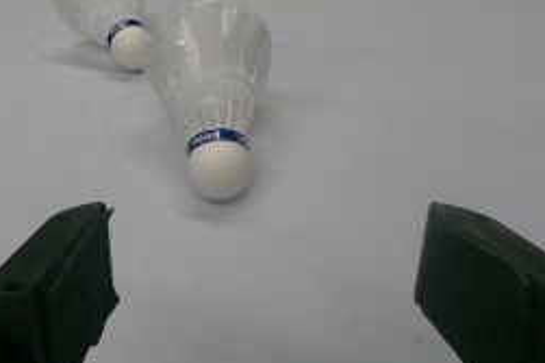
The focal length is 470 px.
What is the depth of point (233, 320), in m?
0.156
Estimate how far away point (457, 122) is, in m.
0.213
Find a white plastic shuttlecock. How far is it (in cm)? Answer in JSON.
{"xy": [207, 55], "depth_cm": 19.4}
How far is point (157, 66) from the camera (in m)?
0.203
